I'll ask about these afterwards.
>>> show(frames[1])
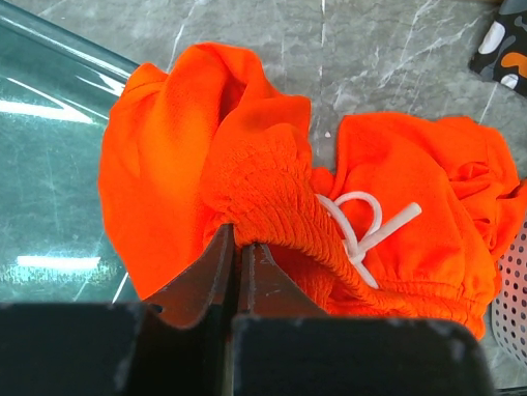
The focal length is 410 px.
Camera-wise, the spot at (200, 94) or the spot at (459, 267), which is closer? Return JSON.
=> {"value": "spot at (200, 94)"}
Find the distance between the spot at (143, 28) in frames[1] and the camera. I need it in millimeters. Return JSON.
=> {"value_mm": 318}
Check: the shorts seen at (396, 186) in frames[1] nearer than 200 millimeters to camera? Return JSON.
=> {"value": false}
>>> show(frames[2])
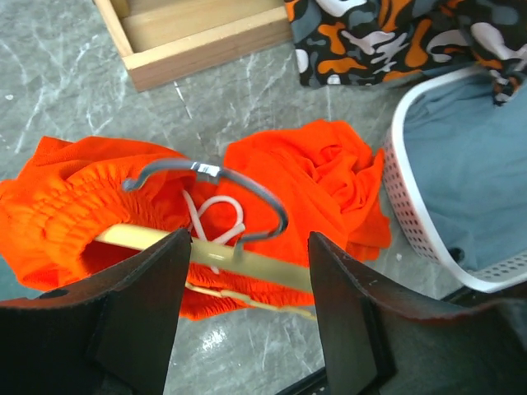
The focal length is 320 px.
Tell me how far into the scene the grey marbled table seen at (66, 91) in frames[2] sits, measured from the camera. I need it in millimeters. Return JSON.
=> {"value_mm": 373}
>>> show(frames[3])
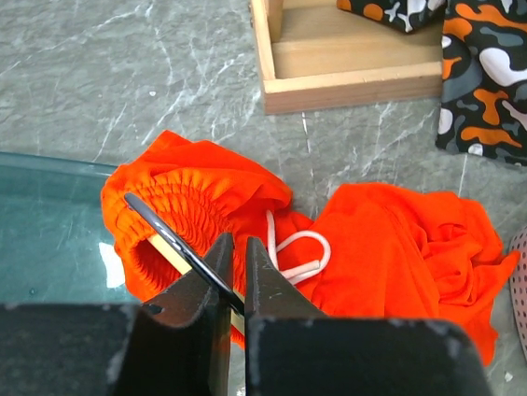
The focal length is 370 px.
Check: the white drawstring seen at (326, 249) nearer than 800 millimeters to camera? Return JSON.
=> {"value": true}
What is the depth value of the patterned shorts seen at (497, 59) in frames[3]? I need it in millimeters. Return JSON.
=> {"value_mm": 344}
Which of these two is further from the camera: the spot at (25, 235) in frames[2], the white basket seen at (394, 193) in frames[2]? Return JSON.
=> {"value": "white basket seen at (394, 193) in frames[2]"}
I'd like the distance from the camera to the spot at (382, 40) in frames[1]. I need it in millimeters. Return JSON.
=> {"value_mm": 365}
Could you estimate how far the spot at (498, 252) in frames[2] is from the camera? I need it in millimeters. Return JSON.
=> {"value_mm": 386}
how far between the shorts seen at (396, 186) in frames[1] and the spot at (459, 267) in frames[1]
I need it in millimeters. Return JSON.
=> {"value_mm": 74}
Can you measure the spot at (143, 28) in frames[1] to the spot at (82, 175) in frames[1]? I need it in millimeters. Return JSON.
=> {"value_mm": 127}
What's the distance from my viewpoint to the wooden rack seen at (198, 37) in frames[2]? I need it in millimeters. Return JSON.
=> {"value_mm": 354}
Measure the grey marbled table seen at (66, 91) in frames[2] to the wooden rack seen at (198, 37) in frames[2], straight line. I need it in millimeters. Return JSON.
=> {"value_mm": 168}
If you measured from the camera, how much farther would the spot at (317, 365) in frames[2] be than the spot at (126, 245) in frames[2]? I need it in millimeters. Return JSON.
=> {"value_mm": 210}
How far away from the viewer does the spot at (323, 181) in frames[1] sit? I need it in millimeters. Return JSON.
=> {"value_mm": 342}
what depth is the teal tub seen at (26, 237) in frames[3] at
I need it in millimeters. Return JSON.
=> {"value_mm": 398}
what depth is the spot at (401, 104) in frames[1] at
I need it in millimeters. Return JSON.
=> {"value_mm": 375}
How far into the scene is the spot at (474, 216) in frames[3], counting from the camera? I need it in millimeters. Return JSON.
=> {"value_mm": 371}
